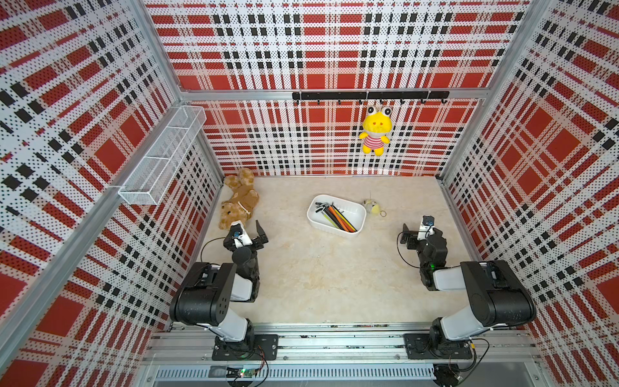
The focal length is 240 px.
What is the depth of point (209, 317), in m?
0.448
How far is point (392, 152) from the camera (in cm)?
118.7
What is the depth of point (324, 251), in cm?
97.7
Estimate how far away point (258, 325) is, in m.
0.816
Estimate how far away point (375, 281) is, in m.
0.899
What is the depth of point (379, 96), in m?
0.912
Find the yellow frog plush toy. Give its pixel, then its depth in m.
(377, 123), 0.930 m
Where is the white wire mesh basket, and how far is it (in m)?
(146, 185), 0.695 m
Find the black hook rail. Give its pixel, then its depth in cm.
(360, 95), 90.0 cm
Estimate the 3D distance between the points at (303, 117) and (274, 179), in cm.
39.7
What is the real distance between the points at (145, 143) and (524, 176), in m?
1.232
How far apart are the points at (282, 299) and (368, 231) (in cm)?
44.1
